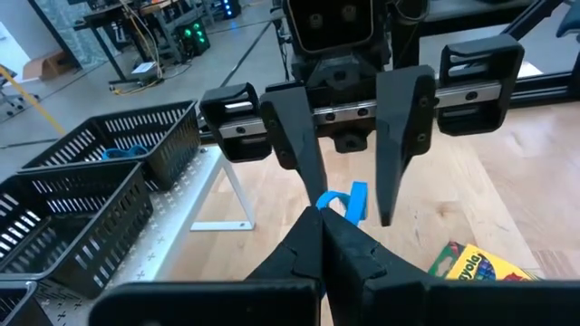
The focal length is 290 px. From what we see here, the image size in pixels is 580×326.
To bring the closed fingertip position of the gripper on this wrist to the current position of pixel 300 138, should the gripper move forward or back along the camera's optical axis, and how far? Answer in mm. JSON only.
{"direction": "forward", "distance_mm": 48}

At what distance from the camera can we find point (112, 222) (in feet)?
0.712

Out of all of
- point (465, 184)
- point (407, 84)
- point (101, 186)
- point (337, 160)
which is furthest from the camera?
point (337, 160)

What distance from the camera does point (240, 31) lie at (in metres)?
5.012

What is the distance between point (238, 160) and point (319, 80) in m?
0.085

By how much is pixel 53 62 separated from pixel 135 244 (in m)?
6.393

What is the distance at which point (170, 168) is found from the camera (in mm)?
289

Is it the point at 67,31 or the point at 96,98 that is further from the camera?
the point at 67,31

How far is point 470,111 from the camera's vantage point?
184 mm

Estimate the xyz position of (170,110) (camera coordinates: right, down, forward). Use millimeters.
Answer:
(-144, -65, 346)

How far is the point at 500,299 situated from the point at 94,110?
4.352 meters

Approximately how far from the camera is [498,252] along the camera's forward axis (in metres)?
0.311

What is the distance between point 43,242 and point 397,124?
1.116 feet

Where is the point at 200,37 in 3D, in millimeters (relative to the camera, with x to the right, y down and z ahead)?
(-1379, -1935, 4392)

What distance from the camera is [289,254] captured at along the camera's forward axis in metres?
0.069

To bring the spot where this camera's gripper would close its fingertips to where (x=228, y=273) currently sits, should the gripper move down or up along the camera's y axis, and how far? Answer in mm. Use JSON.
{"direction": "down", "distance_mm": 117}

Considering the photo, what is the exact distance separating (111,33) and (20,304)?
4896mm

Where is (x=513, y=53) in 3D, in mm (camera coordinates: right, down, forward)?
(111, -56, 145)

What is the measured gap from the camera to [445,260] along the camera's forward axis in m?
0.314

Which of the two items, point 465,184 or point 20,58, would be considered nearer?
point 465,184

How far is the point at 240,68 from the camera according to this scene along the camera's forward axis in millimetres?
3496

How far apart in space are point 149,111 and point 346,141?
0.263m

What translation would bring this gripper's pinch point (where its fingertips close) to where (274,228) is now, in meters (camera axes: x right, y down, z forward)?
(-0.036, 0.068, 0.301)

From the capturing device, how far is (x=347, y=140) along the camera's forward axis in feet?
0.669

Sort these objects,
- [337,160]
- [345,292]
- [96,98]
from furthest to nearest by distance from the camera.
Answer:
1. [96,98]
2. [337,160]
3. [345,292]

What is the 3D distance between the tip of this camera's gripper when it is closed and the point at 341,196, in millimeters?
22

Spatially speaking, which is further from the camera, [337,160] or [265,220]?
[337,160]
